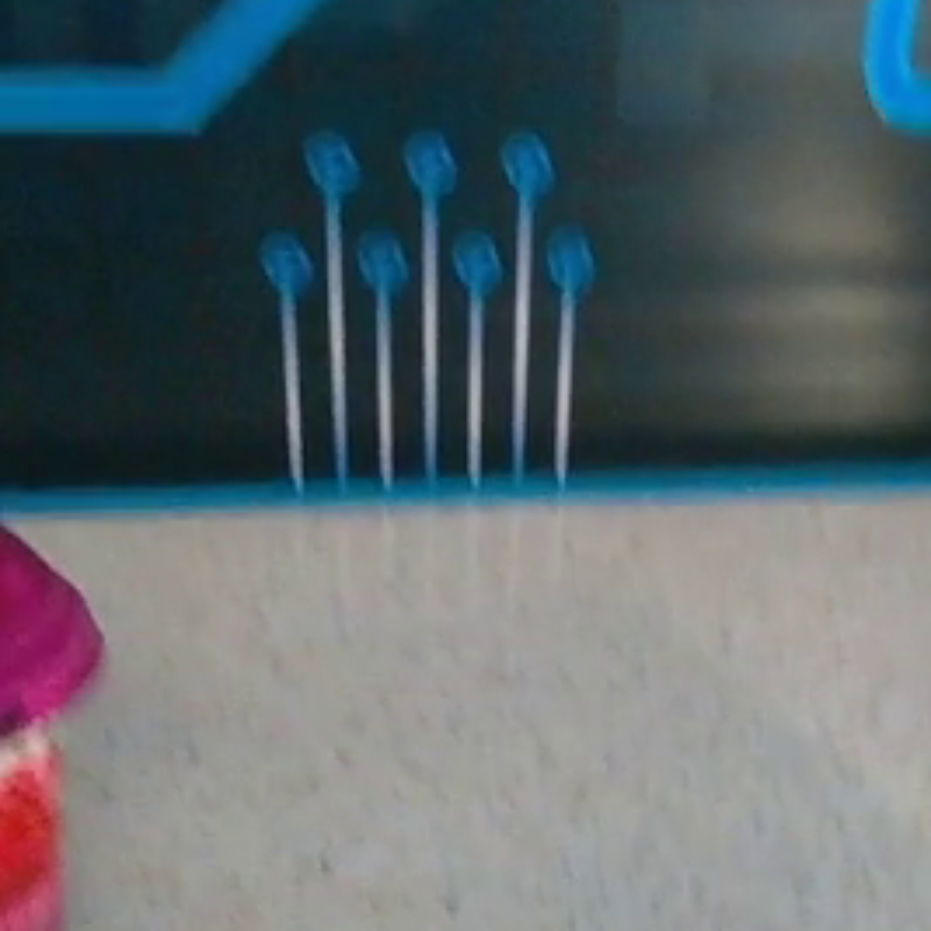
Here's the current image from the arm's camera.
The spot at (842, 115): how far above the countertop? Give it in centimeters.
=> 14.7 cm
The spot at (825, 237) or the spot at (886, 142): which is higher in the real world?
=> the spot at (886, 142)
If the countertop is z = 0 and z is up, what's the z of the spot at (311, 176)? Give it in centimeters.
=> 12.2 cm
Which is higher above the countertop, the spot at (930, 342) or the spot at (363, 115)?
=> the spot at (363, 115)
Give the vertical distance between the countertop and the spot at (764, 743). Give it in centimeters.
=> 0.0 cm
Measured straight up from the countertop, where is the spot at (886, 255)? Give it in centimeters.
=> 8.9 cm
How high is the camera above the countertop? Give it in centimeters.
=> 27.2 cm
